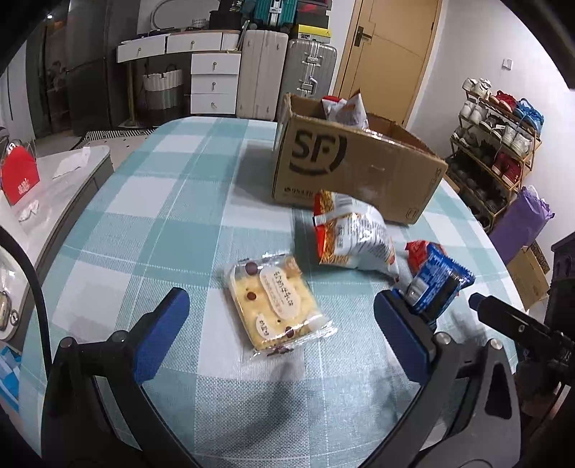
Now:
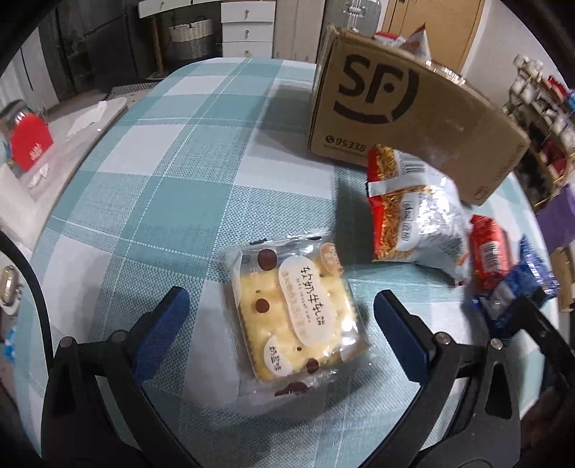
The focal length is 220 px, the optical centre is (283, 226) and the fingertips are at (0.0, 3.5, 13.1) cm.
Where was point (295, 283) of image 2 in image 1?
[271, 282]
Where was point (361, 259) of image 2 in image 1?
[315, 267]
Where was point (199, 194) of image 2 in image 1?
[196, 232]
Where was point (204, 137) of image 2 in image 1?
[193, 190]
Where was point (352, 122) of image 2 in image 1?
[302, 176]
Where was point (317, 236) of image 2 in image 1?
[282, 254]
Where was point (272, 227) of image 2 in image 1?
[251, 251]
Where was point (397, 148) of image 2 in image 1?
[334, 191]
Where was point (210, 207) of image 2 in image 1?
[206, 241]
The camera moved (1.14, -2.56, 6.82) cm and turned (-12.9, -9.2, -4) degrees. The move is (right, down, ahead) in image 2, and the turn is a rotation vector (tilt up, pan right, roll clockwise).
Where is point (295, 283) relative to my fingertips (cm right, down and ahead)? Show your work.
In image 1: (271, 282)
Lens distortion: small
With the camera's turn undone = (271, 282) rotated by (12.9, 9.2, 4) degrees = (304, 232)
Disparity in y = 232 - 283 = -51 px
Pixels from centre = 232 - 226 = 6 px
Depth = (focal length · move down - pixels from centre · move ahead) / disparity = (220 · (-2.56) - 6 · 6.82) / (-51) = (-563.2 - 40.92) / (-51) = -604.12 / (-51) = 11.8 cm
Right of the camera = (x - centre x) · depth / focal length = (295 - 283) · 11.8 / 220 = 0.6 cm
Down from the camera = (y - centre y) · depth / focal length = (283 - 226) · 11.8 / 220 = 3.1 cm
From the fingertips = (right, down, depth) - fingertips = (0.6, 3.1, 11.8) - (0.0, 3.5, 13.1) = (0.6, -0.4, -1.3) cm
Would the fingertips close on that exact spot? yes
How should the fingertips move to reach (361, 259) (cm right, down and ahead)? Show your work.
In image 1: (315, 267)
Lens distortion: small
With the camera's turn undone = (315, 267) rotated by (12.9, 9.2, 4) degrees = (350, 221)
Disparity in y = 221 - 259 = -38 px
Pixels from centre = 221 - 226 = -5 px
Depth = (focal length · move down - pixels from centre · move ahead) / disparity = (220 · (-2.56) - (-5) · 6.82) / (-38) = (-563.2 - (-34.1)) / (-38) = -529.1 / (-38) = 13.9 cm
Right of the camera ≈ 5.2 cm
Down from the camera ≈ 2.2 cm
From the fingertips = (right, down, depth) - fingertips = (5.2, 2.2, 13.9) - (0.0, 3.5, 13.1) = (5.2, -1.3, 0.8) cm
Would the fingertips close on that exact spot? no
